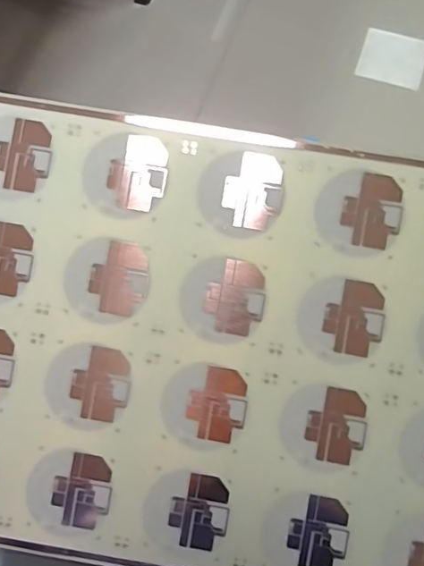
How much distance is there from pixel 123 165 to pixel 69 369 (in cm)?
15.8

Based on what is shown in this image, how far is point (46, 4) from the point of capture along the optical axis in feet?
3.94

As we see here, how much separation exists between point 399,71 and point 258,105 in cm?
31.1

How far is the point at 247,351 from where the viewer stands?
387 mm

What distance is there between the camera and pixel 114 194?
0.39 metres

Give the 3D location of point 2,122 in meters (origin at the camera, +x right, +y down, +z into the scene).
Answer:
(-0.159, -0.122, 0.383)

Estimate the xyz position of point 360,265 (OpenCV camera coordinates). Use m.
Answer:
(0.106, -0.013, 0.388)

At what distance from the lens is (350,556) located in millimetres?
386

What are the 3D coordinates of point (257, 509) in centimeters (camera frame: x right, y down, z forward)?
(3.2, 16.5, 38.5)

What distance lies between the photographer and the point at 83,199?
0.39m

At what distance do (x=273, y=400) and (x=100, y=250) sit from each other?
169 mm

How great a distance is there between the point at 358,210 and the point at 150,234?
153 millimetres

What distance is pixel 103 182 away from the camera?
1.267 feet

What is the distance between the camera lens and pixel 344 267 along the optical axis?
38.8 centimetres

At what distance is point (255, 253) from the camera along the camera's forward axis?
39.1 centimetres

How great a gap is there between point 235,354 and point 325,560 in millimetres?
162

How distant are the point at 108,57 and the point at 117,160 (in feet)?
2.98

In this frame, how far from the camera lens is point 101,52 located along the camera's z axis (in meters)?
1.18
